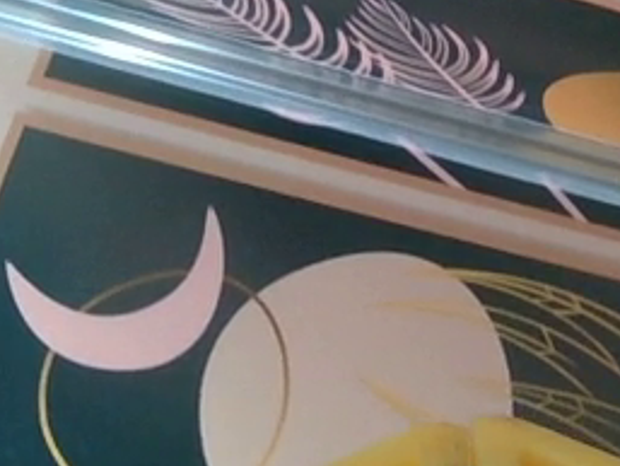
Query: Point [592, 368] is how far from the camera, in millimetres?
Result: Its depth is about 807 mm.
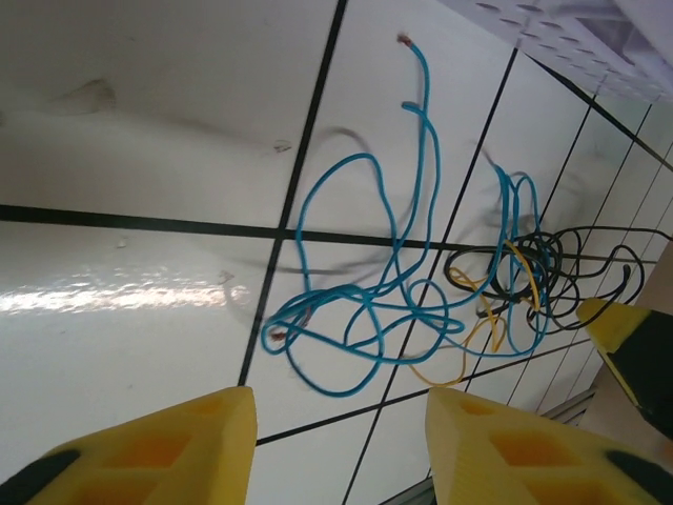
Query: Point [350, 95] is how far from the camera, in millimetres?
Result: Its depth is about 143 mm.
